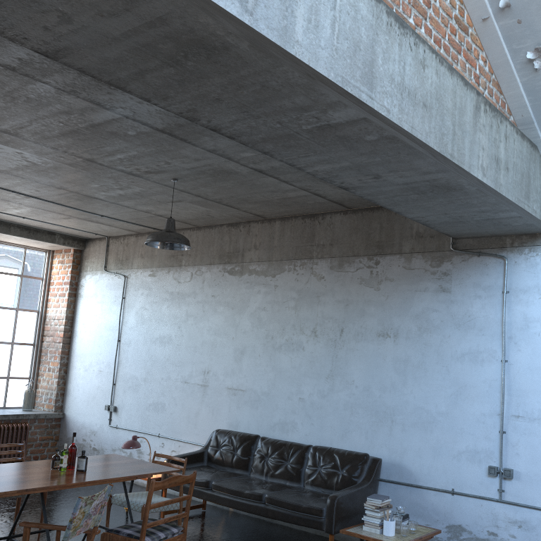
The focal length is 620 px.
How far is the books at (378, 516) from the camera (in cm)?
602.5
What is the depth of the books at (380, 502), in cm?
604.1
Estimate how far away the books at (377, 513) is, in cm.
603.1
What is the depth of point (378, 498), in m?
6.03
